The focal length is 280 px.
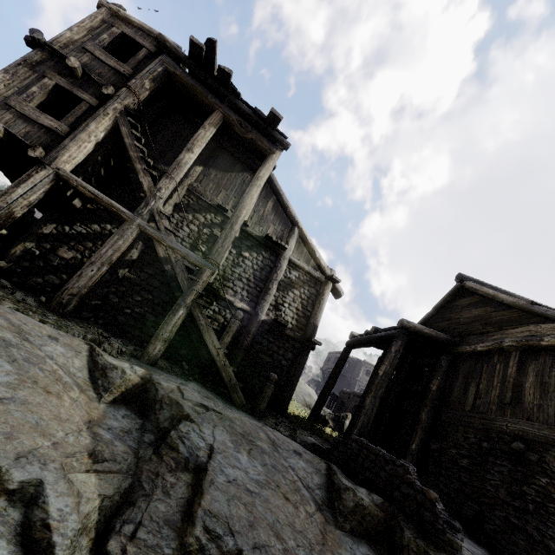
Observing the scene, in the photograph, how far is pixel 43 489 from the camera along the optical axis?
10.4ft

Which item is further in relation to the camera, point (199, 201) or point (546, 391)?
point (199, 201)

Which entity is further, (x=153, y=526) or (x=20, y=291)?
(x=20, y=291)

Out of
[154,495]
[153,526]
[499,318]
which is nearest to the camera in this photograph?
[153,526]

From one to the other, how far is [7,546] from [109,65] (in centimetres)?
1085

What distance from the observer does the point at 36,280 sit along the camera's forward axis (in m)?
8.23

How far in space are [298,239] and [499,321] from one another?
7939mm

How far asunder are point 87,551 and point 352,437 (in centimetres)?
558

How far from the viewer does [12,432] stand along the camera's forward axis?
3.30 metres

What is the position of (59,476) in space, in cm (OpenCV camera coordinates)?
(-269, 245, 342)

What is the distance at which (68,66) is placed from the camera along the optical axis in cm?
751

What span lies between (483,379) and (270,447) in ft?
24.1

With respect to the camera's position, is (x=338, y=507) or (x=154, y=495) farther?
(x=338, y=507)

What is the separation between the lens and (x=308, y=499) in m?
4.98

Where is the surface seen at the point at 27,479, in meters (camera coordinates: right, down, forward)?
(-2.81, 2.27, 3.12)

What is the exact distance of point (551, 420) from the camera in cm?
652

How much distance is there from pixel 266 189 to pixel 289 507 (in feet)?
35.3

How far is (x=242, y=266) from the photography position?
1101 cm

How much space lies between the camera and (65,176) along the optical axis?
7.09m

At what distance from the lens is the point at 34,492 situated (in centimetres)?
314

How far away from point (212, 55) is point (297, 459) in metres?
11.5

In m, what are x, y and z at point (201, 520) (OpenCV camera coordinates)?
(-1.05, 3.38, 3.85)

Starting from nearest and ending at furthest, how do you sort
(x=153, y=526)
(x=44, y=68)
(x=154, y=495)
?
1. (x=153, y=526)
2. (x=154, y=495)
3. (x=44, y=68)
